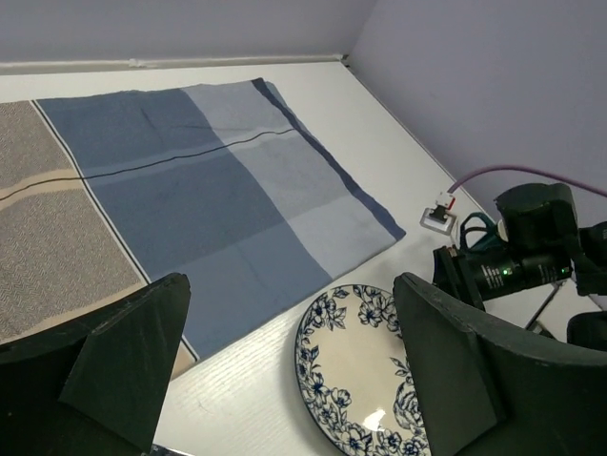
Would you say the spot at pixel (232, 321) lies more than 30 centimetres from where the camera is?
Yep.

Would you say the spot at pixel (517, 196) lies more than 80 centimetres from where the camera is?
Nope.

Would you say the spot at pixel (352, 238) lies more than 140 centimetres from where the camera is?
Nope.

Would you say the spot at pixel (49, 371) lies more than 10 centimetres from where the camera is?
Nope.

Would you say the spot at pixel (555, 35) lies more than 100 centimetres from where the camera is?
Nope.

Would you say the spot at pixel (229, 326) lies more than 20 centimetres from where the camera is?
Yep.

